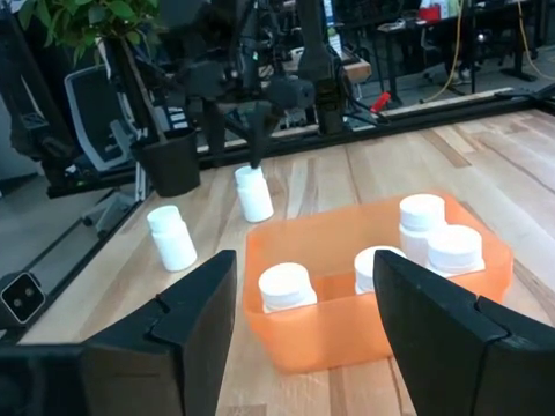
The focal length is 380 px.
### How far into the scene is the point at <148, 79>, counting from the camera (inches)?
~26.3 in.

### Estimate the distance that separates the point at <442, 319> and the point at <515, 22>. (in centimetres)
~433.8 cm.

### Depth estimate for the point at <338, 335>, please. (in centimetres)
~25.5 cm.

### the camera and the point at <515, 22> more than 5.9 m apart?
No.

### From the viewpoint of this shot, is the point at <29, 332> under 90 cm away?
Yes.

